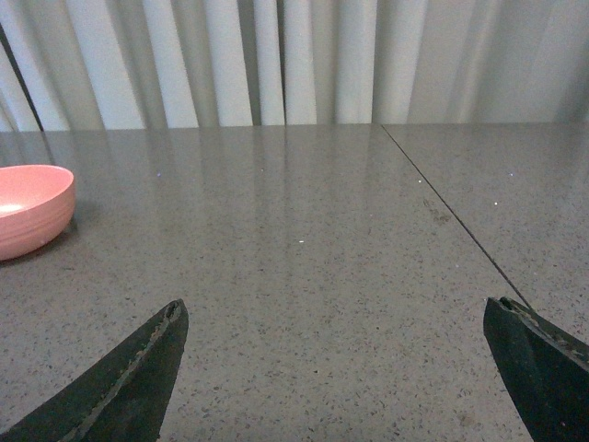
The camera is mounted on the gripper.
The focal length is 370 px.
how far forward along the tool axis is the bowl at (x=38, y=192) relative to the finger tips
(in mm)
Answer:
about 286 mm
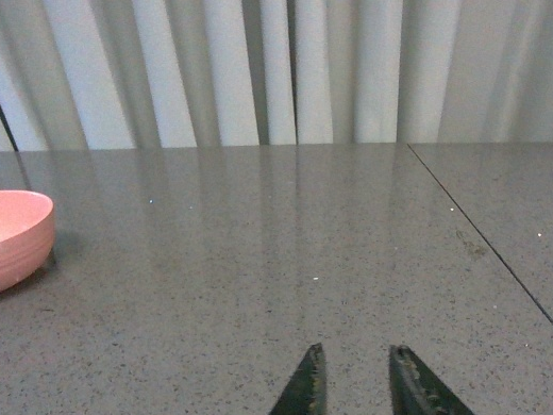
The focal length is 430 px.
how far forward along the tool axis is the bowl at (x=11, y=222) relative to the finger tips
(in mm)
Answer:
about 285 mm
